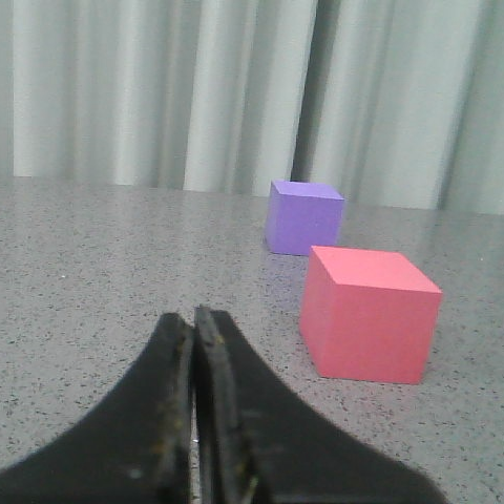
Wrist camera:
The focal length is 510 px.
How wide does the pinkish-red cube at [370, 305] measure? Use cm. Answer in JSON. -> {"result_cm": 8.2}
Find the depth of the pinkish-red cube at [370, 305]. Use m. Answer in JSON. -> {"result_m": 0.288}
